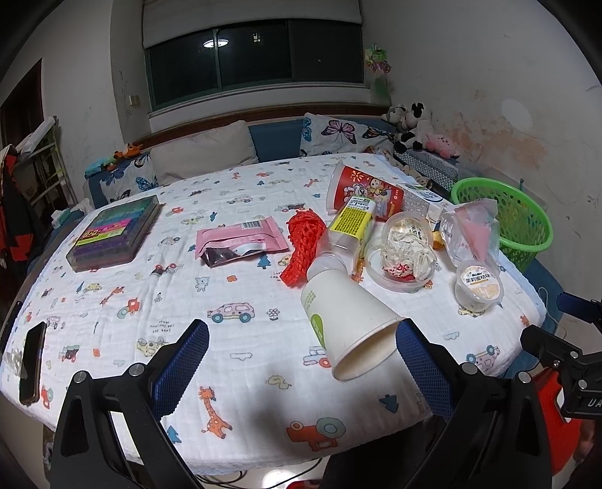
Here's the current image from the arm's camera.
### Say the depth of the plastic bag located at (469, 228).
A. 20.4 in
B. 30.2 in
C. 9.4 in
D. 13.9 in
C

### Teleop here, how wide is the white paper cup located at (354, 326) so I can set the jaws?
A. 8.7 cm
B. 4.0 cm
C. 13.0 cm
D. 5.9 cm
D

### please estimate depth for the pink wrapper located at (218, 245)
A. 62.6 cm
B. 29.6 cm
B

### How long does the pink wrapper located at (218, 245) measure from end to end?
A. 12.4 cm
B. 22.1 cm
A

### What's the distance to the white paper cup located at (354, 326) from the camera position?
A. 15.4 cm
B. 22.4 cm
A

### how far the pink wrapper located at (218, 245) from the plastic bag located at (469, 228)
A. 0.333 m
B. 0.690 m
A

